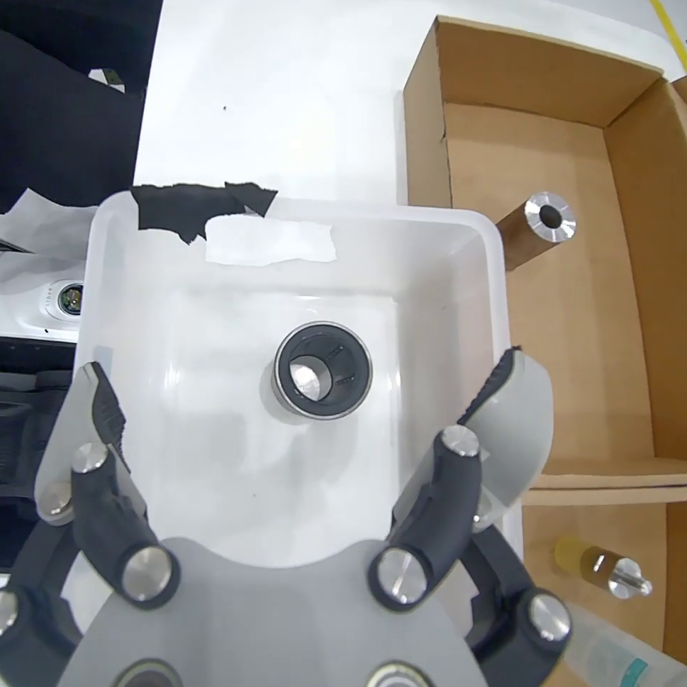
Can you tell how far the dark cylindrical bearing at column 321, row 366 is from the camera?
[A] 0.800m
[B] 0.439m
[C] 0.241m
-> C
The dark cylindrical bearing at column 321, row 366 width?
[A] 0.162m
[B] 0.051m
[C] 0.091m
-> B
